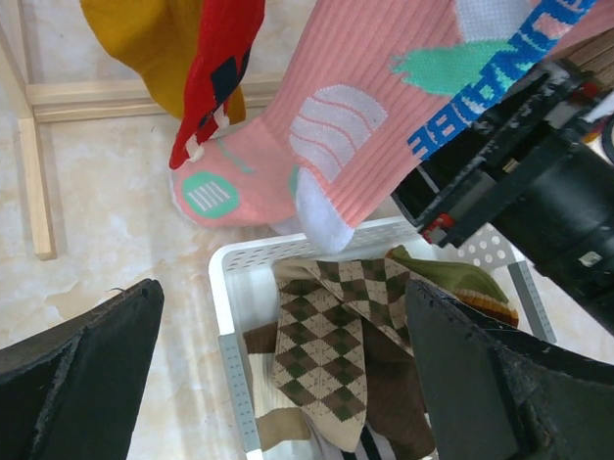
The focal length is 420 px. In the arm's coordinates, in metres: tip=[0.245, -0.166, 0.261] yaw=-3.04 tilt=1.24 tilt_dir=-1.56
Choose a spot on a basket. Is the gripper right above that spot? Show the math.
Basket: pixel (225, 304)
Where the gripper would land: (204, 352)
Gap right in the image ≈ 0.005 m
Gap up in the image ≈ 0.026 m
Image right, in the arm's axes = (cos(yaw), sin(yaw)) = (cos(-3.04), sin(-3.04)) = (-0.995, -0.101)
Image up, in the arm's axes = (-sin(yaw), cos(yaw)) = (0.101, -0.995)
Move = gap right × image right + gap up × image up = 0.005 × (-0.995, -0.101) + 0.026 × (0.101, -0.995) = (-0.002, -0.026) m
Goal = tip + move = (0.245, -0.166) + (-0.002, -0.026) = (0.243, -0.192) m
Length of the move = √((-0.002)² + (-0.026)²) = 0.026 m
Lined up (within 0.02 m)? 0.026 ≥ 0.02, so no
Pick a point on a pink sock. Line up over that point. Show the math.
Pink sock: pixel (370, 128)
Where the gripper would land: (204, 352)
Gap right in the image ≈ 0.037 m
Gap up in the image ≈ 0.071 m
Image right, in the arm's axes = (cos(yaw), sin(yaw)) = (cos(-3.04), sin(-3.04)) = (-0.995, -0.101)
Image up, in the arm's axes = (-sin(yaw), cos(yaw)) = (0.101, -0.995)
Move = gap right × image right + gap up × image up = 0.037 × (-0.995, -0.101) + 0.071 × (0.101, -0.995) = (-0.030, -0.074) m
Goal = tip + move = (0.245, -0.166) + (-0.030, -0.074) = (0.215, -0.240) m
Length of the move = √((-0.030)² + (-0.074)²) = 0.080 m
Lined up before moving (within 0.02 m)? 0.080 ≥ 0.02, so no
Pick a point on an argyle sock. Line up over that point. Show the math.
Argyle sock: pixel (331, 343)
Where the gripper would land: (204, 352)
Gap right in the image ≈ 0.102 m
Gap up in the image ≈ 0.006 m
Image right, in the arm's axes = (cos(yaw), sin(yaw)) = (cos(-3.04), sin(-3.04)) = (-0.995, -0.101)
Image up, in the arm's axes = (-sin(yaw), cos(yaw)) = (0.101, -0.995)
Move = gap right × image right + gap up × image up = 0.102 × (-0.995, -0.101) + 0.006 × (0.101, -0.995) = (-0.101, -0.016) m
Goal = tip + move = (0.245, -0.166) + (-0.101, -0.016) = (0.144, -0.182) m
Length of the move = √((-0.101)² + (-0.016)²) = 0.102 m
Lined up before moving (within 0.02 m)? 0.102 ≥ 0.02, so no
